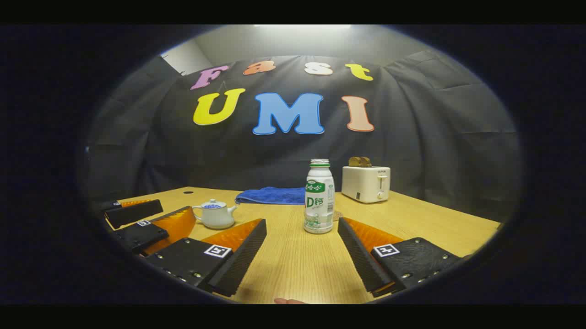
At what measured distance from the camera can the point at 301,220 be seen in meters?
0.36

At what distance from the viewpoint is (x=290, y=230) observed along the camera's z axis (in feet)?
0.98

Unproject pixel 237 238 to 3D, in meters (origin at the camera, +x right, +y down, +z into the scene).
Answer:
(-0.048, 0.062, 0.099)

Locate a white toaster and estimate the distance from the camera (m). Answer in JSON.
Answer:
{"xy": [365, 183], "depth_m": 0.453}

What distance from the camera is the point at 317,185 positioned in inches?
10.34

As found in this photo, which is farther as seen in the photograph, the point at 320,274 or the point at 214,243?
the point at 320,274

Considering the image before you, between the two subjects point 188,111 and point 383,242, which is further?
point 188,111

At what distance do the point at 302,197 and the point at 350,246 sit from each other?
1.370 ft

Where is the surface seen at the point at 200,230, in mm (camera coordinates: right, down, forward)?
(-220, 149, 243)

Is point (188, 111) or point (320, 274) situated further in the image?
point (188, 111)

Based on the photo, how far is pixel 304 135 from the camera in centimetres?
64.3

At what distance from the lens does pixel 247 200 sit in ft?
1.59

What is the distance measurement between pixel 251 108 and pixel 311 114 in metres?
0.32

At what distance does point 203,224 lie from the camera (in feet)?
0.90

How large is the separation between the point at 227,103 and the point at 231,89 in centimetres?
12.7

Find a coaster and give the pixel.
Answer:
(338,214)

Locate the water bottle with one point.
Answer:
(319, 196)

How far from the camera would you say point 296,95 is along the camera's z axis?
61.4 centimetres

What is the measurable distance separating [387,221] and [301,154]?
496 mm

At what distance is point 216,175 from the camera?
67.8 cm
